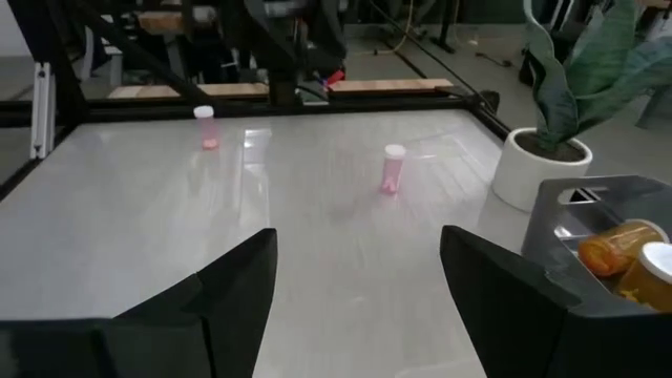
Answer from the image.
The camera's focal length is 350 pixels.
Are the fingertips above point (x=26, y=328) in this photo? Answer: yes
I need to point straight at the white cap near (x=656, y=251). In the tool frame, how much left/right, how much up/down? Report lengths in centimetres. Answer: 25.2 centimetres right and 9.1 centimetres down
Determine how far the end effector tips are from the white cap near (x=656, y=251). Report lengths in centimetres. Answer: approximately 30.5 centimetres
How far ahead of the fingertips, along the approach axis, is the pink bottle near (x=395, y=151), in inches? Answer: approximately 12.5 inches
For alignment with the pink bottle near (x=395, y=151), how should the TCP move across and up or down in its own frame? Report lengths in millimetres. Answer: 64 millimetres right and 52 millimetres down
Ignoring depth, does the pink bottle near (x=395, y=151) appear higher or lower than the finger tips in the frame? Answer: higher
